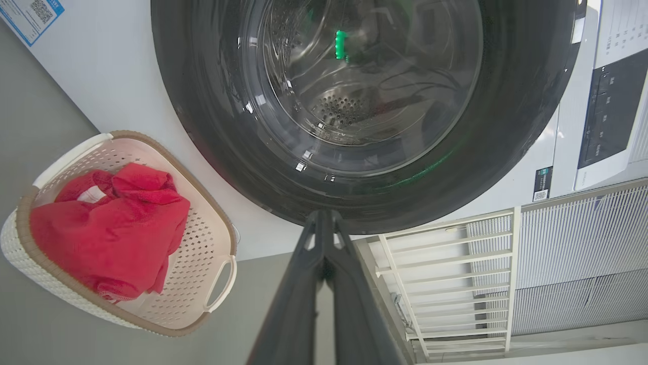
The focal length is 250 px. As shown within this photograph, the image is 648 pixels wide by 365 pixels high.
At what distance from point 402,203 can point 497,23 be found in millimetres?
271

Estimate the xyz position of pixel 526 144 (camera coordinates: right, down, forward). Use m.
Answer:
(0.271, -0.067, 0.320)

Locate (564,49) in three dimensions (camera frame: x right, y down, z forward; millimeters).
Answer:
(269, -161, 258)

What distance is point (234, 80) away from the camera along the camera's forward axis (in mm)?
385

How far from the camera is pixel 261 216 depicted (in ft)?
1.632

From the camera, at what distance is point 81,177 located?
0.347 m

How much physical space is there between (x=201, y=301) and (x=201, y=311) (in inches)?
0.81

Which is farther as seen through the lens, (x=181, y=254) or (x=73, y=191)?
(x=181, y=254)

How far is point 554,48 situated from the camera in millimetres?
262

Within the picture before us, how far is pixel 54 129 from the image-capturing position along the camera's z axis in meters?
0.363

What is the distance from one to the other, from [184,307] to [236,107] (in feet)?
1.215

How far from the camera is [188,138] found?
17.63 inches

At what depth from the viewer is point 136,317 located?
0.330 meters

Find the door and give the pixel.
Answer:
(505, 127)

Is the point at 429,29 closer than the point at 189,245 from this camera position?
Yes

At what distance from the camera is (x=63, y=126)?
1.227 feet

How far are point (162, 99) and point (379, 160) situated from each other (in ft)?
1.296

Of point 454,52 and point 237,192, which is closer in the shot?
point 454,52
